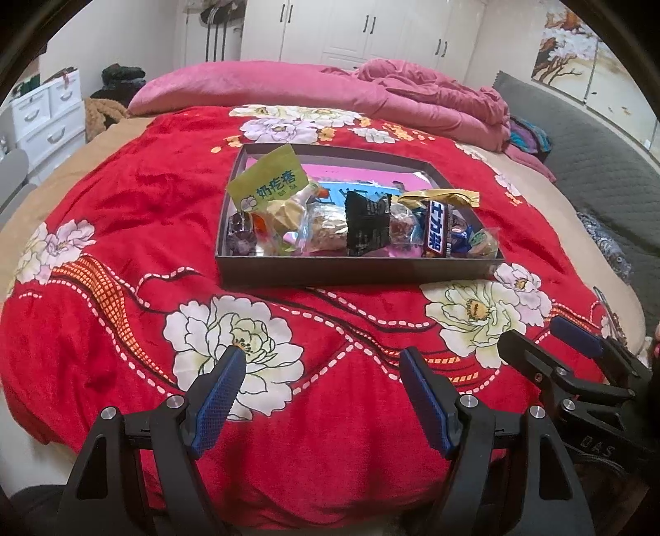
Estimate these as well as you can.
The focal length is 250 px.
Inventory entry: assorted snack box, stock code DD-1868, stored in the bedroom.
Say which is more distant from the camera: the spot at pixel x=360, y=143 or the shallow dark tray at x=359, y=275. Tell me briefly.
Looks like the spot at pixel x=360, y=143.
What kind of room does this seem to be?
A bedroom
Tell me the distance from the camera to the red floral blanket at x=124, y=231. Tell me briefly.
Roughly 22.2 cm.
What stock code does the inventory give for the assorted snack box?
The stock code is DD-1868.
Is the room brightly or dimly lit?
Brightly
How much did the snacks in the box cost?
Can't tell from the photo
